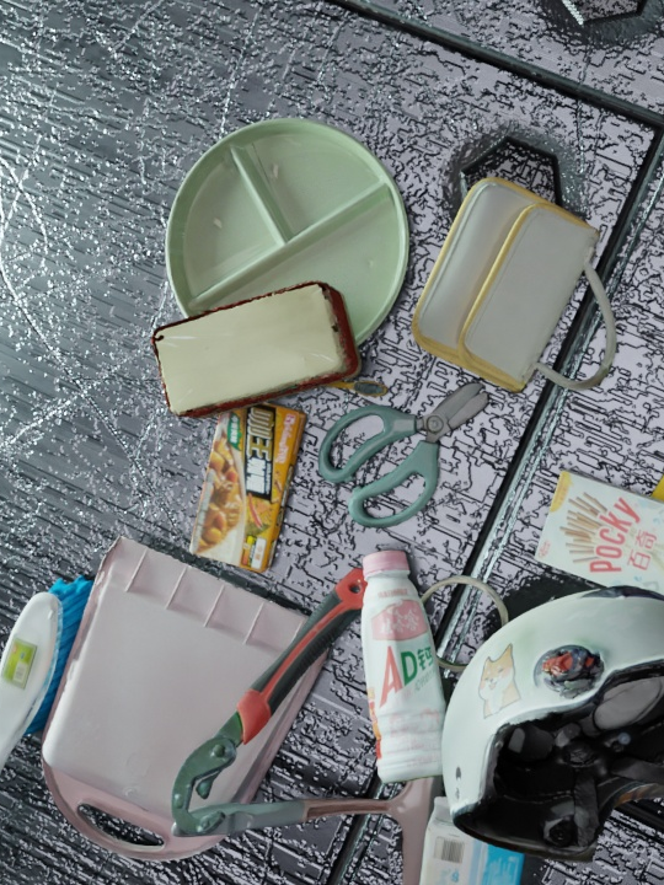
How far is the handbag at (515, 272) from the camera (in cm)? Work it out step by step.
Endpoints: (434, 262), (617, 342)
Actual size ≈ 17.3 cm
Apparent size = sqrt((617 - 434)^2 + (342 - 262)^2) = 200 px
Focal length ≈ 1130 px
Distance from the camera = focal length * actual size / apparent size = 1130 * 17.3 / 200 = 97.7 cm
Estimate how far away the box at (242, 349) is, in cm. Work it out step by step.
Endpoints: (160, 376), (349, 325)
Actual size ≈ 17.1 cm
Apparent size = sqrt((349 - 160)^2 + (376 - 325)^2) = 196 px
Distance from the camera = focal length * actual size / apparent size = 1130 * 17.1 / 196 = 98.6 cm
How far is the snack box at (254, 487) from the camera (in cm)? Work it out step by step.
Endpoints: (267, 403), (229, 565)
Actual size ≈ 15.4 cm
Apparent size = sqrt((267 - 229)^2 + (565 - 403)^2) = 166 px
Distance from the camera = focal length * actual size / apparent size = 1130 * 15.4 / 166 = 104.8 cm
